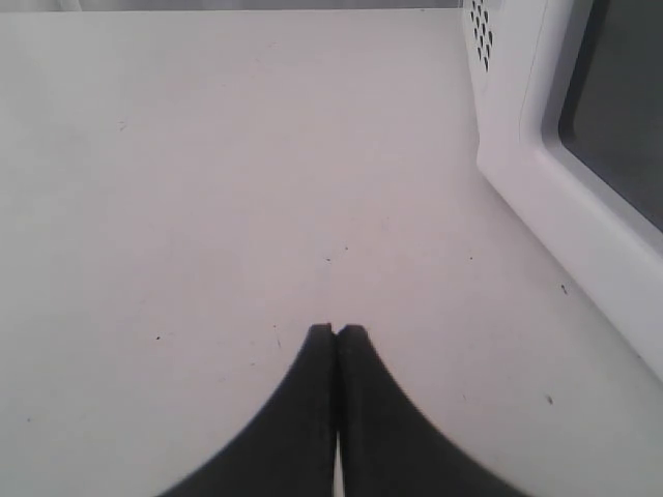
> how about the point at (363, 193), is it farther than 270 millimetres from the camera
yep
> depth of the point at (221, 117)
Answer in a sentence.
The camera is 461 millimetres from the point at (221, 117).
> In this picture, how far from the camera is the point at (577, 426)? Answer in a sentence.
The camera is 233 millimetres from the point at (577, 426).
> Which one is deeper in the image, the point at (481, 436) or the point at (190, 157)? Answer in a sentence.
The point at (190, 157), it's more distant.
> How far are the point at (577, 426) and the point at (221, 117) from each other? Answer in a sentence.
The distance is about 362 millimetres.
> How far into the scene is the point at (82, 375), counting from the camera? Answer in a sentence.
Its depth is about 257 millimetres.
